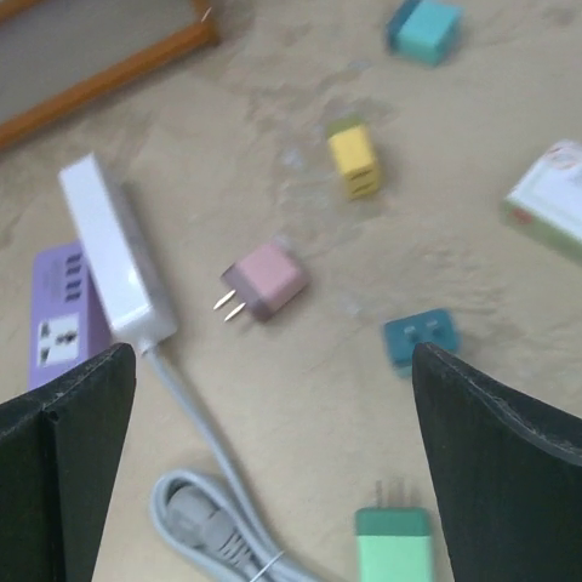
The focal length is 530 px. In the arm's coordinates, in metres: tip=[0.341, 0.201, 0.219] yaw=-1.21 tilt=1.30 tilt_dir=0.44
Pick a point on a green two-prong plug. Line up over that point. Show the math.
Green two-prong plug: at (392, 528)
Spot straight below the gripper: (357, 445)
Gap right in the picture: about 0.019 m
Gap up in the picture: about -0.048 m
Picture right, in the arm's axes = (cos(yaw), sin(yaw)) = (cos(-1.21), sin(-1.21)) = (0.353, -0.936)
Picture up, in the arm's axes = (-sin(yaw), cos(yaw)) = (0.936, 0.353)
Move = gap right * picture right + gap up * picture up = 0.019 * (0.353, -0.936) + (-0.048) * (0.936, 0.353) = (-0.038, -0.035) m
Target = tip + move = (0.341, 0.201) + (-0.038, -0.035) = (0.303, 0.166) m
Distance to move = sqrt((-0.038)^2 + (-0.035)^2) = 0.052 m
Lined up to begin with (within 0.02 m)? 0.052 >= 0.02, so no
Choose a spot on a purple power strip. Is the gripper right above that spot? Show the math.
Purple power strip: at (70, 336)
Spot straight below the gripper: (357, 445)
Gap right in the picture: about -0.198 m
Gap up in the picture: about 0.078 m
Picture right, in the arm's axes = (cos(yaw), sin(yaw)) = (cos(-1.21), sin(-1.21)) = (0.353, -0.936)
Picture up, in the arm's axes = (-sin(yaw), cos(yaw)) = (0.936, 0.353)
Move = gap right * picture right + gap up * picture up = -0.198 * (0.353, -0.936) + 0.078 * (0.936, 0.353) = (0.003, 0.213) m
Target = tip + move = (0.341, 0.201) + (0.003, 0.213) = (0.344, 0.414) m
Distance to move = sqrt(0.003^2 + 0.213^2) = 0.213 m
Lined up (within 0.02 m)? 0.213 >= 0.02, so no
